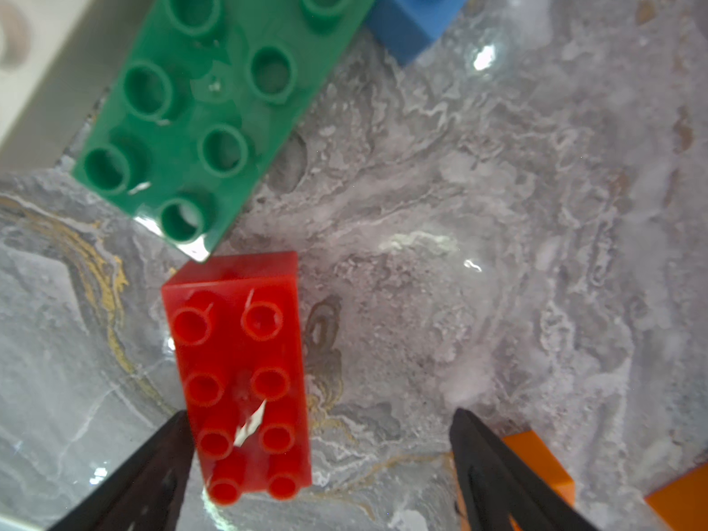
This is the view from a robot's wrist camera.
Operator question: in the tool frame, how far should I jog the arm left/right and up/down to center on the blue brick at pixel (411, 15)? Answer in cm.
1.6 cm to the right, then 10.0 cm up.
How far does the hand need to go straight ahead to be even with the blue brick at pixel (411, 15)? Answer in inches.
0.3 in.
